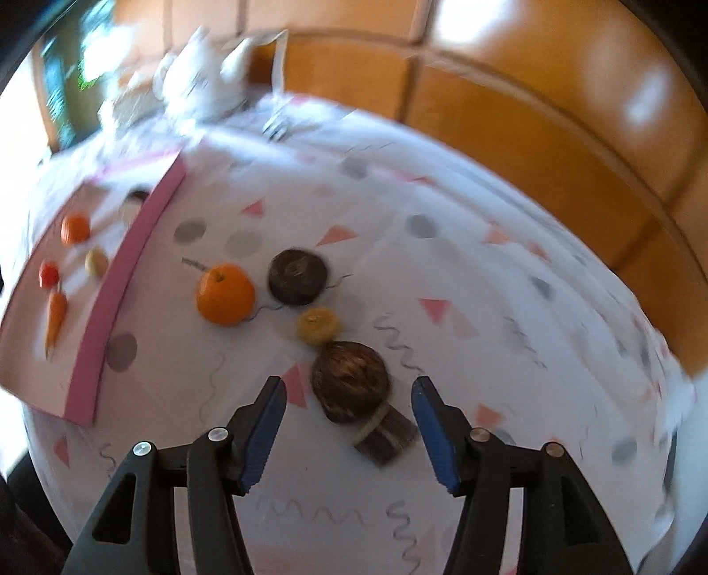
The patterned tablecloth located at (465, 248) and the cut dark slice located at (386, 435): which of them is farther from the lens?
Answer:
patterned tablecloth
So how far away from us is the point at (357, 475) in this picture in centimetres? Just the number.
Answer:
13.7
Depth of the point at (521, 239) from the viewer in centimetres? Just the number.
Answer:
26.3
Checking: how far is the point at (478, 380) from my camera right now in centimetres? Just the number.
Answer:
17.8
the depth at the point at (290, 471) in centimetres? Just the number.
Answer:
13.2
